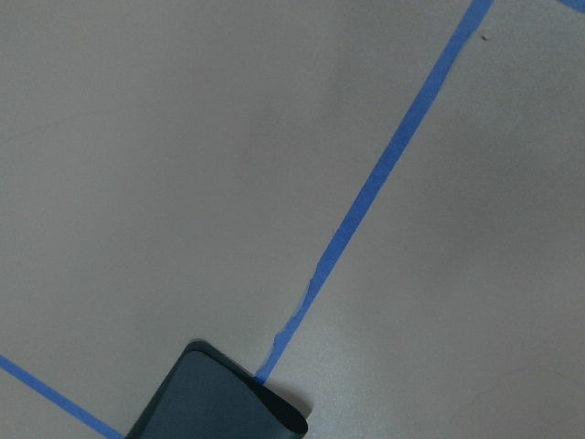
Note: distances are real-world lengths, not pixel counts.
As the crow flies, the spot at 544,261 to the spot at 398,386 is 4.7 inches.
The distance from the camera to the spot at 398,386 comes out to 10.8 inches.
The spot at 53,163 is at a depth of 11.8 inches.
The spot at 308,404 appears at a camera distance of 11.3 inches.
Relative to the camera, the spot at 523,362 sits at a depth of 10.2 inches.
